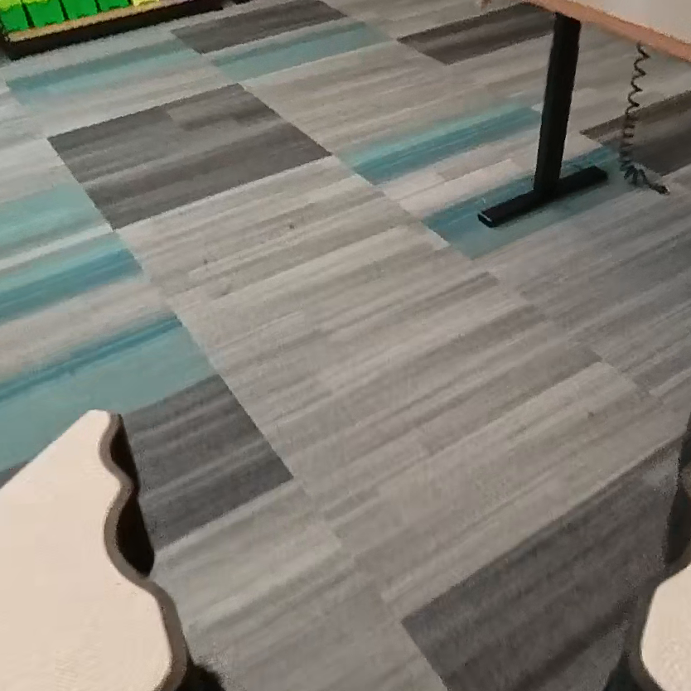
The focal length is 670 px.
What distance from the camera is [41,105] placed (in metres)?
3.508

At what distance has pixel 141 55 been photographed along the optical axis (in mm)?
3918

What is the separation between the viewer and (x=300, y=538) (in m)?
1.518

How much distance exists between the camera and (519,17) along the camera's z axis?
3.952 metres

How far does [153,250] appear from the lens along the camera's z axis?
2487mm
